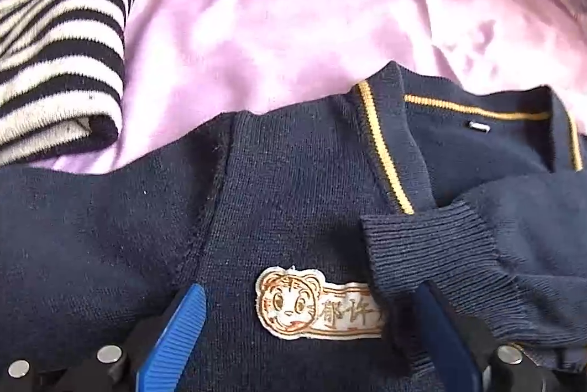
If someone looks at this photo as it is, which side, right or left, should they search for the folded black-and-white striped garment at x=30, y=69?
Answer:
left
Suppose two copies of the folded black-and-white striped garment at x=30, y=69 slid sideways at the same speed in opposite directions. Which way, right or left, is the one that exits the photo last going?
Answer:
right
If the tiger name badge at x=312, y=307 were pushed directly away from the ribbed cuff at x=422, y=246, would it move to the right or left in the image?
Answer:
left
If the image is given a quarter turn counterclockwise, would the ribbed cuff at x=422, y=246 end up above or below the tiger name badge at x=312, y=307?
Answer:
above
